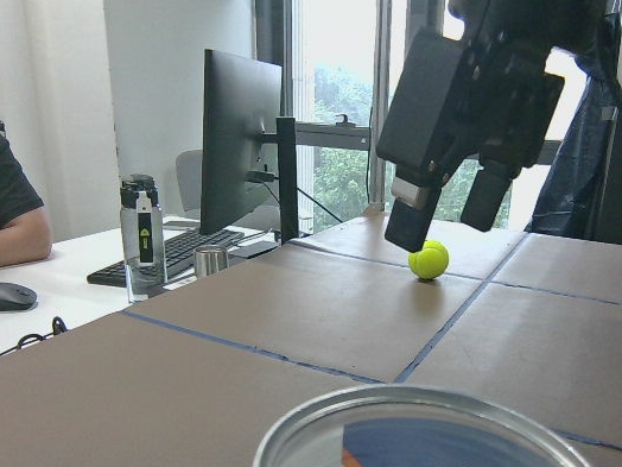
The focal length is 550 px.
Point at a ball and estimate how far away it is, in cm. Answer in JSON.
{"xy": [429, 263], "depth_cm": 88.7}
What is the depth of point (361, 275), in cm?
92.8
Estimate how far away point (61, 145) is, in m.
2.221
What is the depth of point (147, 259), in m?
0.959
